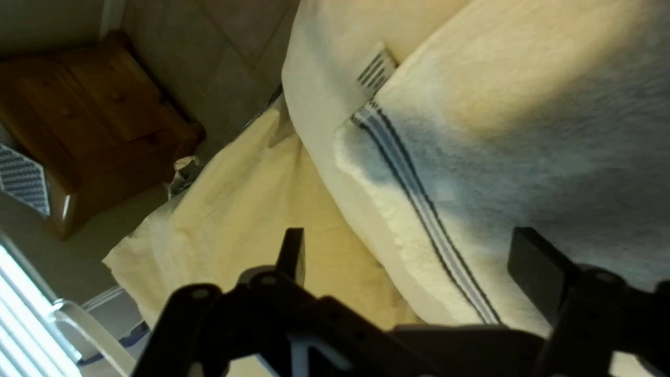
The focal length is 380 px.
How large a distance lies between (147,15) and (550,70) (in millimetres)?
2006

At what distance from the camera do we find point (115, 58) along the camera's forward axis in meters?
1.767

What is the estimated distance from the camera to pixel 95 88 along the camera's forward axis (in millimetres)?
1645

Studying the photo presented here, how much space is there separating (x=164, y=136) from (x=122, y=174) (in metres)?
0.251

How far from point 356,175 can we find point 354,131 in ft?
0.110

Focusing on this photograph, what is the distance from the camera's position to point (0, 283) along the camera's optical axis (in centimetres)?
153.0

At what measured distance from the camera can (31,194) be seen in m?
1.491

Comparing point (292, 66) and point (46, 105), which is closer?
point (292, 66)

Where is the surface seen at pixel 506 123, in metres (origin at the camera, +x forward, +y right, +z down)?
(0.155, 0.068, -0.027)

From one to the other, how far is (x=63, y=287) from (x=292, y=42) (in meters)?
1.849

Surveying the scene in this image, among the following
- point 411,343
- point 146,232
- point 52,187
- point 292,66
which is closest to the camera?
point 411,343

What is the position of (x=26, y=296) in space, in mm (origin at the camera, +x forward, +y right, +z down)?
(1562, -1260, 428)

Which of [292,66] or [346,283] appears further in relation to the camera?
[346,283]

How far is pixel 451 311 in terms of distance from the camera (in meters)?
0.240

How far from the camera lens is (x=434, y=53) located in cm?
16.0

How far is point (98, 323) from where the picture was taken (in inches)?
23.06

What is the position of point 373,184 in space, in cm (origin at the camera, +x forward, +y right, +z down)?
(23.6, 2.3, -0.4)

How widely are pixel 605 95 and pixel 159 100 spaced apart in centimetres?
197.7

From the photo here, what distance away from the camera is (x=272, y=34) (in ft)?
4.628

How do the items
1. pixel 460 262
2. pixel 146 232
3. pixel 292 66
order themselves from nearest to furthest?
pixel 460 262 → pixel 292 66 → pixel 146 232

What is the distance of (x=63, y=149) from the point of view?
57.34 inches

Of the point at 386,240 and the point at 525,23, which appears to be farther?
the point at 386,240

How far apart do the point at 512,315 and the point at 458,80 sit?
0.403 feet
